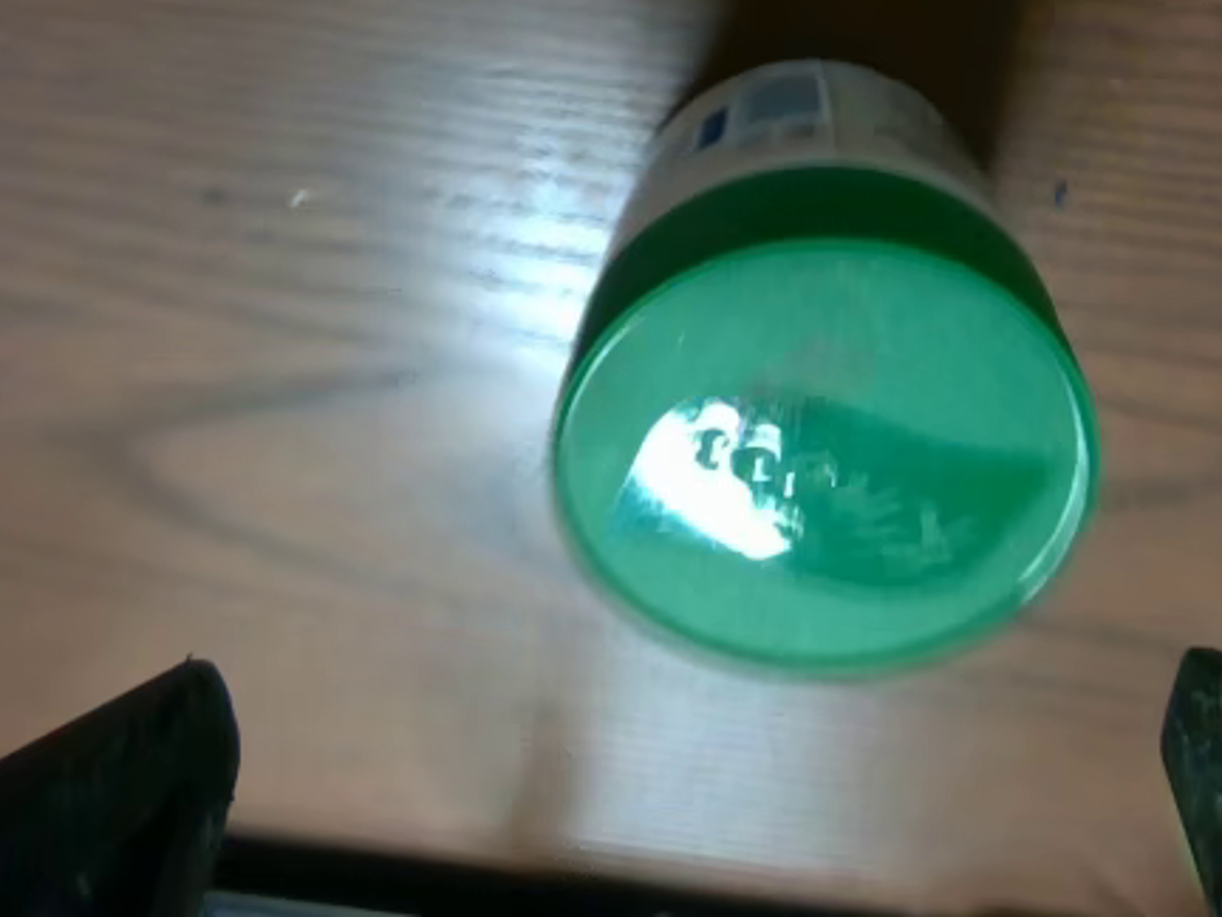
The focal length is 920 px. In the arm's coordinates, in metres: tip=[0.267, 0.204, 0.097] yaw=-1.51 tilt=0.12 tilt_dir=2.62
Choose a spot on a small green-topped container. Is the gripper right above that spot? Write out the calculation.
Small green-topped container: at (827, 451)
Going straight down, the gripper lands at: (698, 575)
Error right in the image ≈ 0.014 m
Error up in the image ≈ 0.019 m
Image right, in the arm's axes = (cos(yaw), sin(yaw)) = (cos(-1.51), sin(-1.51)) = (0.061, -0.998)
Image up, in the arm's axes = (-sin(yaw), cos(yaw)) = (0.998, 0.061)
Move = error right × image right + error up × image up = 0.014 × (0.061, -0.998) + 0.019 × (0.998, 0.061) = (0.020, -0.013) m
Goal = tip + move = (0.267, 0.204) + (0.020, -0.013) = (0.287, 0.191) m
Length of the move = √(0.020² + (-0.013)²) = 0.024 m
Lined up (within 0.02 m)? 0.024 ≥ 0.02, so no
